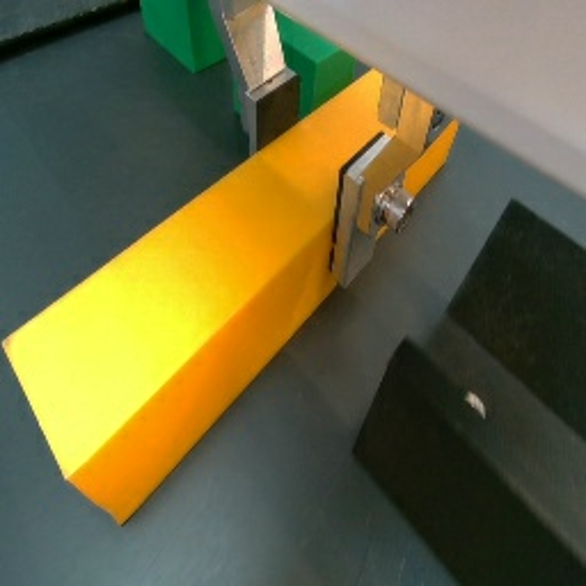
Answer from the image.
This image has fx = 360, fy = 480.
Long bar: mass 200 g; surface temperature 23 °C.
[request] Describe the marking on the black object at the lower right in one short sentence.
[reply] It has a small pale mark near its upper edge.
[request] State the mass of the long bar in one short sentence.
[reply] The long bar has a mass of 200 g.
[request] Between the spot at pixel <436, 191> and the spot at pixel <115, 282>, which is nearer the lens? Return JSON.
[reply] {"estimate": "spot at pixel <115, 282>"}
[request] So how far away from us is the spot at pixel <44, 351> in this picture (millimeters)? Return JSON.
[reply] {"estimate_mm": 88}
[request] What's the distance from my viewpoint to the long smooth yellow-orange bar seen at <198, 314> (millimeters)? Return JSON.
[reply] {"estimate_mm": 96}
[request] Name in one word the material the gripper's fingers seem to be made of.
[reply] Metal
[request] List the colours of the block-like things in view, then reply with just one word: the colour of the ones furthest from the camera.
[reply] Green
